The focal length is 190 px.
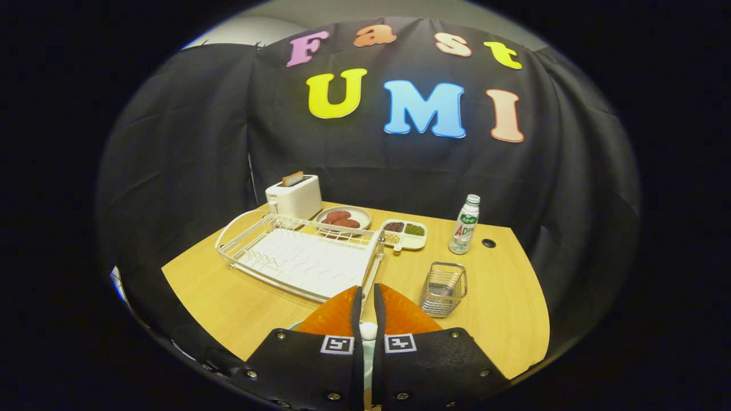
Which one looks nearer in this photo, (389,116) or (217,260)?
(217,260)

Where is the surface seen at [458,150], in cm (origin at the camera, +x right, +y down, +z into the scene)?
(36.9, -30.1, 69.0)

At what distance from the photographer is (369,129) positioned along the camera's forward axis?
74.2 cm

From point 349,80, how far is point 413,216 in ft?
2.54

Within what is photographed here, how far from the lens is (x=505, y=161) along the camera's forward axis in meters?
0.64

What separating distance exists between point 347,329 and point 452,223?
68.4 centimetres

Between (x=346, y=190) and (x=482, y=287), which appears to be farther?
(x=346, y=190)

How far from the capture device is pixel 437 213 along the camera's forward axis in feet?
2.72

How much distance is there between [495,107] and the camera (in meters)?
0.54

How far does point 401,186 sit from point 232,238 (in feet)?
2.45

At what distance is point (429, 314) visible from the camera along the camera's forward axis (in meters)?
0.31

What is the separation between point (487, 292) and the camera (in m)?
0.35

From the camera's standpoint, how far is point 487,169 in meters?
0.68

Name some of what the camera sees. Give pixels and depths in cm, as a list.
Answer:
- light wooden bench [503,308]: 29.0 cm
- white dish rack [300,256]: 48.3 cm

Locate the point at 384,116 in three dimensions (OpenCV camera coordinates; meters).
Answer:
(0.057, -0.477, 0.702)

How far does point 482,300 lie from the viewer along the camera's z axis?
33.0 centimetres

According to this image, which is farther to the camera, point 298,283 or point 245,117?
point 245,117

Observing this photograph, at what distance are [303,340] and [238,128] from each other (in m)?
1.16
